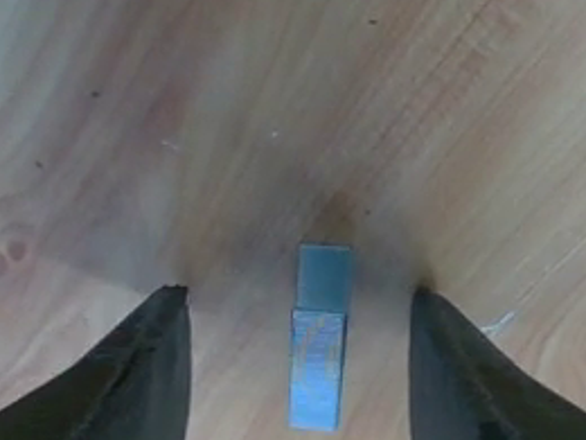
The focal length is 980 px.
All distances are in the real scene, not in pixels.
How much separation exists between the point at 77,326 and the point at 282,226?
0.142 feet

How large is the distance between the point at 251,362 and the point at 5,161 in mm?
53

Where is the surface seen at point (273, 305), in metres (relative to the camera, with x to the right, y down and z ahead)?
(-0.003, 0.013, 0.153)

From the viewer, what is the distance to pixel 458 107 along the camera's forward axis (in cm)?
12.2

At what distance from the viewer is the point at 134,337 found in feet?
0.385

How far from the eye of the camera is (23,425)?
9.1 centimetres

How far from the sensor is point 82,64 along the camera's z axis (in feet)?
0.407

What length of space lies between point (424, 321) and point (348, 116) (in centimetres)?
2.8

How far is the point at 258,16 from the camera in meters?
0.116

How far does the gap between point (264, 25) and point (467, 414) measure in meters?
0.051

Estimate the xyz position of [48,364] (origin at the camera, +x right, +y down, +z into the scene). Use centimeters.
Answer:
(-4.2, 2.5, 17.1)

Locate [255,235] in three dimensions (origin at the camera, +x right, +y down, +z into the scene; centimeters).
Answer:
(-0.5, 0.2, 14.3)

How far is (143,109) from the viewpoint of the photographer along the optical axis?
0.421 ft

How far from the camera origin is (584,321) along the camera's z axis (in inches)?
5.83

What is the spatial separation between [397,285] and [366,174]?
0.074 feet

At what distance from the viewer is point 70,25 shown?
12.0cm

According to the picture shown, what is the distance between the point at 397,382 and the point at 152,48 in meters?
0.073

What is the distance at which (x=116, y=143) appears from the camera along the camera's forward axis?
13.3cm
